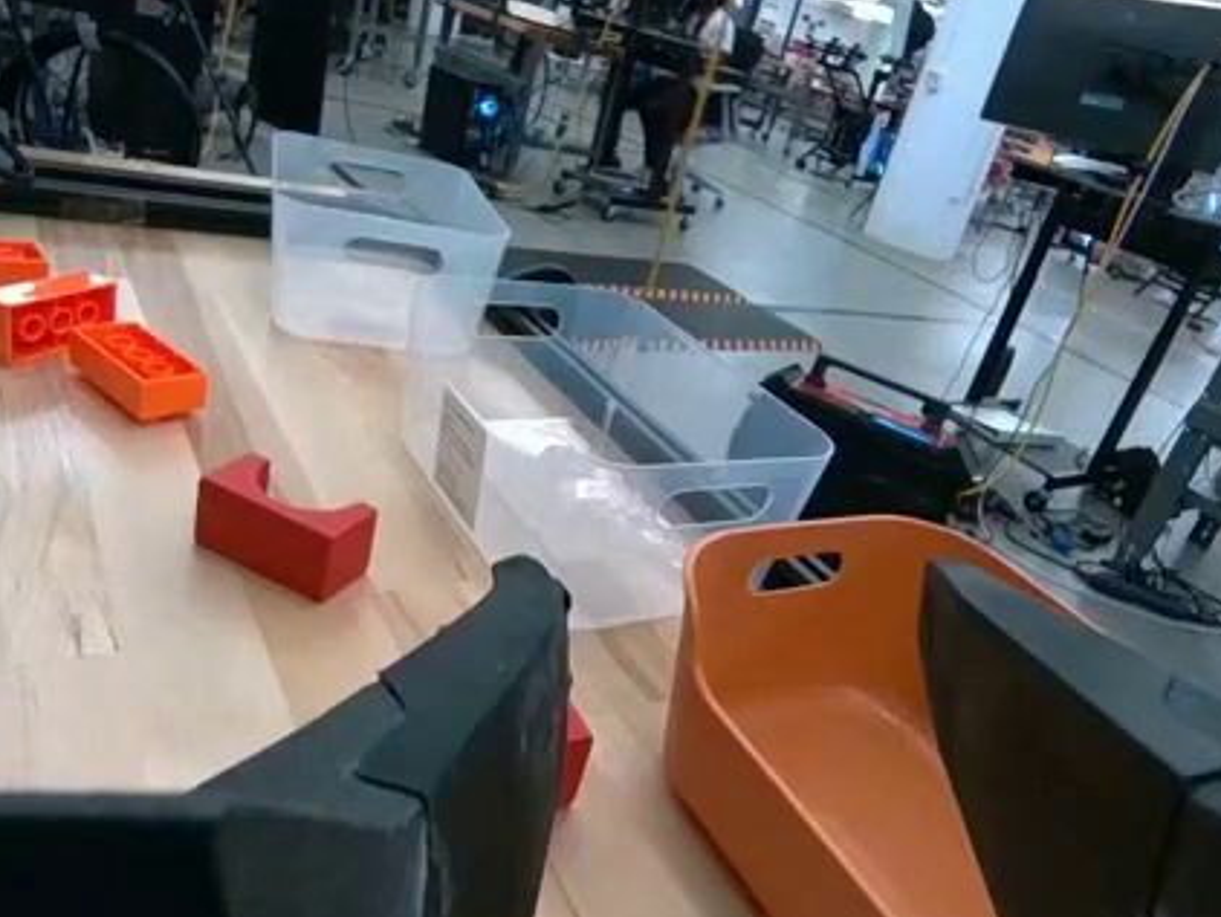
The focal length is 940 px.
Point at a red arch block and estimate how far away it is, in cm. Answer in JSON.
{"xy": [305, 545], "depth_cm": 34.4}
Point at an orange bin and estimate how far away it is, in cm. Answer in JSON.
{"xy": [878, 840], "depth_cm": 31.6}
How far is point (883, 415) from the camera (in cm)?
226.3
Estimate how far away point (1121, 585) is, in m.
2.739
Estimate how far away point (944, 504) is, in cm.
220.8
